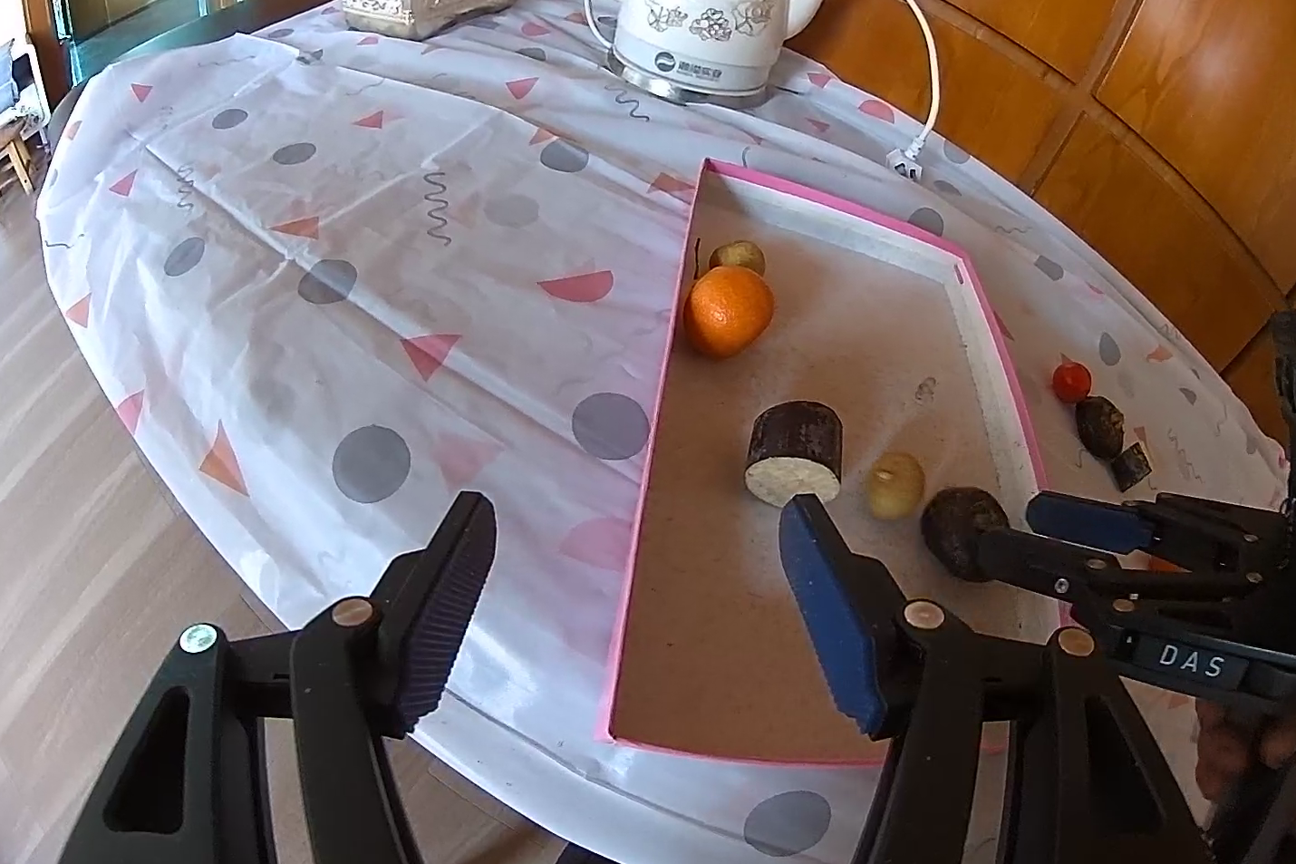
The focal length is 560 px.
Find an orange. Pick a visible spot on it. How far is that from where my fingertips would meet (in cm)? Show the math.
Where the fingertips would meet: at (634, 499), depth ≈ 13.1 cm
Orange: at (728, 305), depth ≈ 22.5 cm
Ahead = object depth − fingertip depth = 22.5 − 13.1 = 9.4 cm
Right of the fingertips ≈ 3.8 cm
Down from the fingertips ≈ -5.4 cm
Straight-line distance = √(ahead² + right² + down²) = √(9.4² + 3.8² + (-5.4)²) = 11.5 cm
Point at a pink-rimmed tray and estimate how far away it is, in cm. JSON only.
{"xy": [884, 330], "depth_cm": 28.9}
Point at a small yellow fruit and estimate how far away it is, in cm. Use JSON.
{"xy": [894, 485], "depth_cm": 19.8}
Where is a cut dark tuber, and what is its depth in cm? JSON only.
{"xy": [793, 457], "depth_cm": 18.3}
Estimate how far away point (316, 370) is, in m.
0.20
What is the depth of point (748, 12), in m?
0.38
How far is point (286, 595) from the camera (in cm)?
17.1
